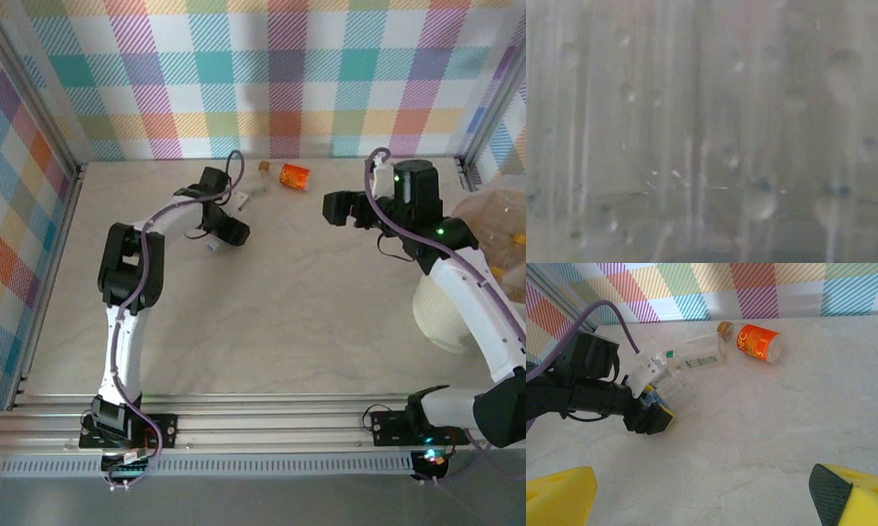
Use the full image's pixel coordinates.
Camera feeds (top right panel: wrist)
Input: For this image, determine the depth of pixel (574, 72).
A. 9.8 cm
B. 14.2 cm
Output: A
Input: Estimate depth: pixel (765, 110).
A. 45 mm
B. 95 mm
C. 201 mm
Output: B
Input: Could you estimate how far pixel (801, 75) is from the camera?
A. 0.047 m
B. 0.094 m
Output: B
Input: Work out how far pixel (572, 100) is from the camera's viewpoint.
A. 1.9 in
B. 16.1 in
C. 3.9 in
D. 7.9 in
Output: C
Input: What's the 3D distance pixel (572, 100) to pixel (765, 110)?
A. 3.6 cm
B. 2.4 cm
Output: A
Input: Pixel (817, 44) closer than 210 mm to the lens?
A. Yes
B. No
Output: A
